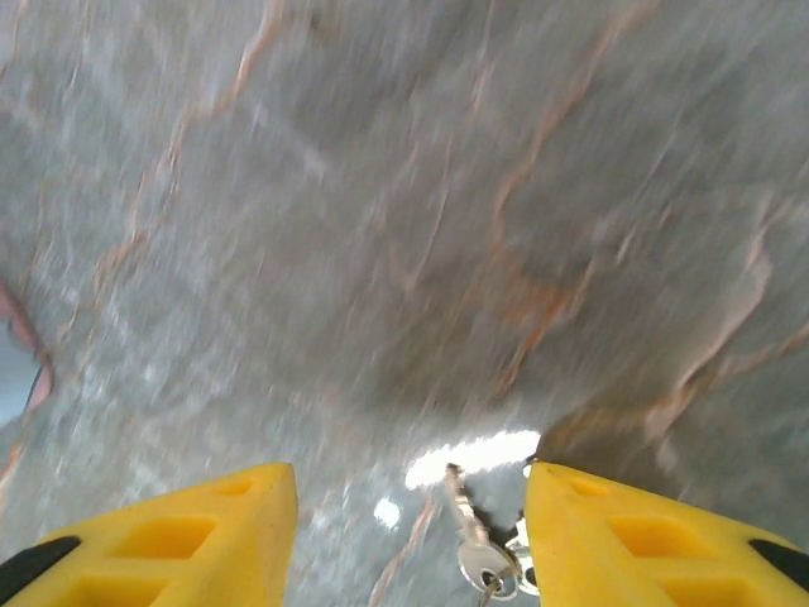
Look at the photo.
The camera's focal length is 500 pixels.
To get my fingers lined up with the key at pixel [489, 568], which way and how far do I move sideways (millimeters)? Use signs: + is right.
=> 16
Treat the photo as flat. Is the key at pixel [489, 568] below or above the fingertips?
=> below
